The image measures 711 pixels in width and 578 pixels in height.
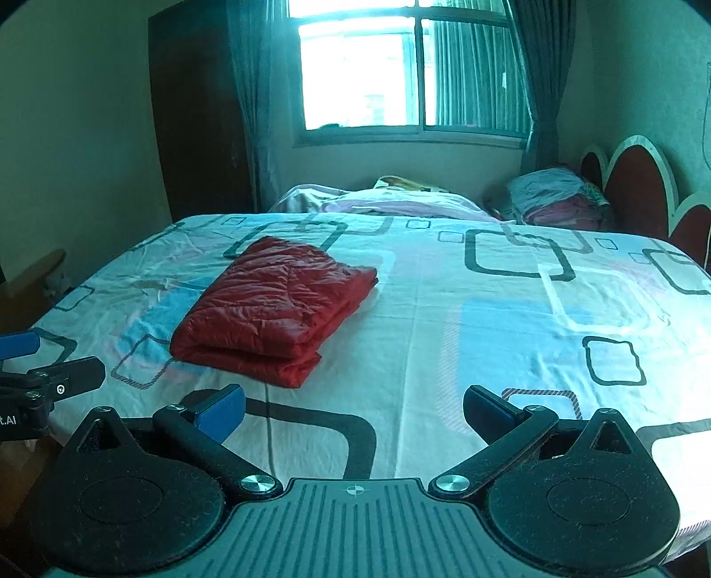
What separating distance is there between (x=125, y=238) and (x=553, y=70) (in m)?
3.12

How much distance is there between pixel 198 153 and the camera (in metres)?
2.03

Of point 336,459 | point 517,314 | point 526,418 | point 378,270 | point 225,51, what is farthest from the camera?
point 225,51

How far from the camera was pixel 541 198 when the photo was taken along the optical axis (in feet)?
4.87

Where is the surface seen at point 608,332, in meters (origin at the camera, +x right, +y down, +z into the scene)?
(0.412, 0.041, 0.437)

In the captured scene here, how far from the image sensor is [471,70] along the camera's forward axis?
1664 millimetres

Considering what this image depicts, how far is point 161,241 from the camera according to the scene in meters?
0.83

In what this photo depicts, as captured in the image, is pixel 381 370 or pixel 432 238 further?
pixel 432 238

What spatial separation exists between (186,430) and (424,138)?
218.9 centimetres

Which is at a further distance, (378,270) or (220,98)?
(220,98)

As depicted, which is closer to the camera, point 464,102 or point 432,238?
point 432,238

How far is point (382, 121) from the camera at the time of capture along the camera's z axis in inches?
77.46

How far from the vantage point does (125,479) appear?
0.160 feet

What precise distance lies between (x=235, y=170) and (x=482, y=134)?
169.4 centimetres

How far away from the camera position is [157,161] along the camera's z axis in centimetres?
208.5

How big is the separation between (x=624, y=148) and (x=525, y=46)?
868 millimetres

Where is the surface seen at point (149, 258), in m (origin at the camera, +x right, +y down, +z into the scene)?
(-0.546, -0.127, 0.733)

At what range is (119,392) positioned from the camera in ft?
1.25

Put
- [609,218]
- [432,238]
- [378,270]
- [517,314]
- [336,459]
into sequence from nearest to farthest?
[336,459]
[517,314]
[378,270]
[432,238]
[609,218]

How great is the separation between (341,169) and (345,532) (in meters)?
2.22

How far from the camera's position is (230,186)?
2149 mm

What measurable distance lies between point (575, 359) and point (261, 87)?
215.2cm

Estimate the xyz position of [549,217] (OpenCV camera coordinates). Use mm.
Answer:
(938, -446, 1408)
